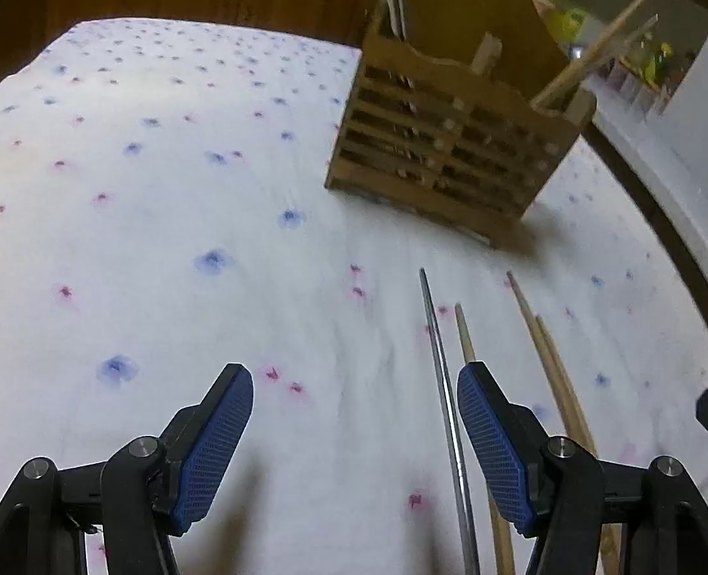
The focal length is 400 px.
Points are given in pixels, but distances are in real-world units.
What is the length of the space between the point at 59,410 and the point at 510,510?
0.572 ft

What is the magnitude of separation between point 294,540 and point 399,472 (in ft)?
0.188

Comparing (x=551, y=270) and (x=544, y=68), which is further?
(x=551, y=270)

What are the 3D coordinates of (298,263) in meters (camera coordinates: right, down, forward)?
(-0.032, -0.014, 0.226)

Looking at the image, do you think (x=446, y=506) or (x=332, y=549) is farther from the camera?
(x=446, y=506)

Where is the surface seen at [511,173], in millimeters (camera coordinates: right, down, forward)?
(106, -75, 244)

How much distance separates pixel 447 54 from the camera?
0.787 feet

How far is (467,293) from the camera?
0.825 feet

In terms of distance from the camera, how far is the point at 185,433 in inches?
3.22

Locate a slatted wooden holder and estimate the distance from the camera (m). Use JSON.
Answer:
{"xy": [436, 147], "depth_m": 0.241}

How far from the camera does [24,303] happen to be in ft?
0.504

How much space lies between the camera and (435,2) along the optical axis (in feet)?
0.704

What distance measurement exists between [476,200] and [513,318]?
86mm

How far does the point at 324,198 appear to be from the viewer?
0.875 feet

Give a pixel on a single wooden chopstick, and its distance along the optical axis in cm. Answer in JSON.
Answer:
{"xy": [465, 334], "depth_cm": 23.0}

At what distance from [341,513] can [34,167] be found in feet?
0.935

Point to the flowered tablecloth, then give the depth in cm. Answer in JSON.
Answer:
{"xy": [112, 231], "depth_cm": 19.8}

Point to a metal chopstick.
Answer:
(452, 425)

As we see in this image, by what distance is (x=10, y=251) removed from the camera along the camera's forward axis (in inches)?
6.47

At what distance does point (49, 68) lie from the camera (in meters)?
0.275

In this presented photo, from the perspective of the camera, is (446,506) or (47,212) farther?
(47,212)
